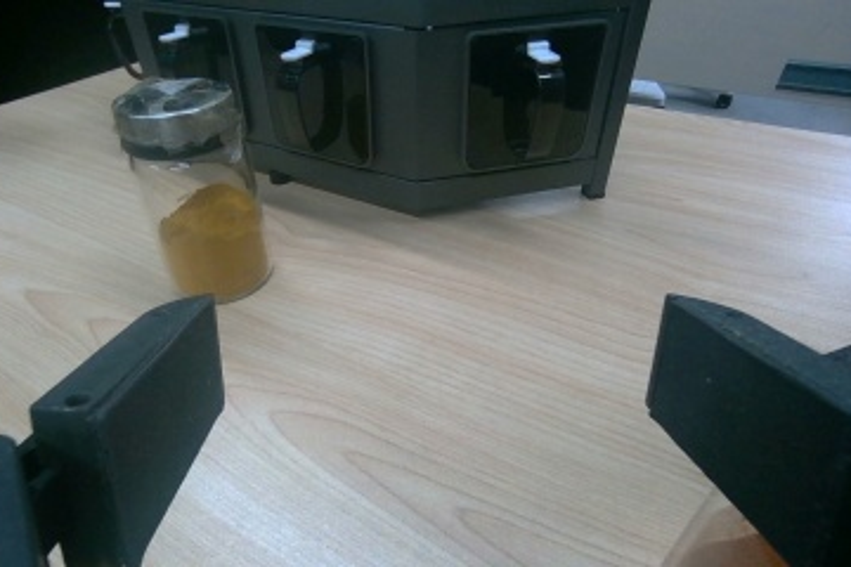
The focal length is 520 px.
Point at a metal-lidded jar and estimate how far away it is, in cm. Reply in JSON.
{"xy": [178, 124], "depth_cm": 22.6}
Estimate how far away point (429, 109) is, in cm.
29.8
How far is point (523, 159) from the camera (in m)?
0.331
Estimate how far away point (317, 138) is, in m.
0.333
